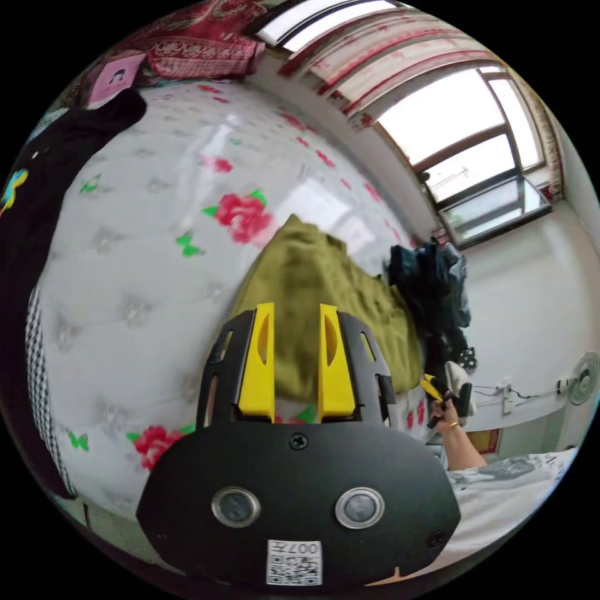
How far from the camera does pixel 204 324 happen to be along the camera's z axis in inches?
9.19

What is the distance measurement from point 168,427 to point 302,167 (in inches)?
34.05

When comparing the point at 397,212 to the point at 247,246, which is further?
the point at 397,212

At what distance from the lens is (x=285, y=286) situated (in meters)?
0.299

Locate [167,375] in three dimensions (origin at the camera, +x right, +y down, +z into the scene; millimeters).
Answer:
(-177, 92, 179)

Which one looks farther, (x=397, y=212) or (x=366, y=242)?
(x=397, y=212)

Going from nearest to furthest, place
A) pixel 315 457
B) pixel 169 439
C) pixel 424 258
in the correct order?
pixel 315 457, pixel 169 439, pixel 424 258

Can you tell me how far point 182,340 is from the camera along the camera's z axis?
206 millimetres

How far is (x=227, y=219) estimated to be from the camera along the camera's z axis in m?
0.306

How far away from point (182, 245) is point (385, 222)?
1266mm

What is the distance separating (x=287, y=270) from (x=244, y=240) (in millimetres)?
109

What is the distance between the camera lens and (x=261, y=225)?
359 millimetres

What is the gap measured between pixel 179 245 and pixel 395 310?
69.2cm

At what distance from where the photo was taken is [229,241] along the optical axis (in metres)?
0.297

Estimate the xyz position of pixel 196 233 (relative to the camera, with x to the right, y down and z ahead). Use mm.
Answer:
(-184, -125, 258)

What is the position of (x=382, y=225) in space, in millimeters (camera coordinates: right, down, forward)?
(527, -521, 1015)

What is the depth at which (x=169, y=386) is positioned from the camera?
0.176m

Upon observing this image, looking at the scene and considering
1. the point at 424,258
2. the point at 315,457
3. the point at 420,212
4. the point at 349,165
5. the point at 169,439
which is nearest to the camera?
the point at 315,457

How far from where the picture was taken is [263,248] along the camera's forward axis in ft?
1.122

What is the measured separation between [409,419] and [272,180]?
100.4 centimetres

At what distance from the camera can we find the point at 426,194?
148.4cm
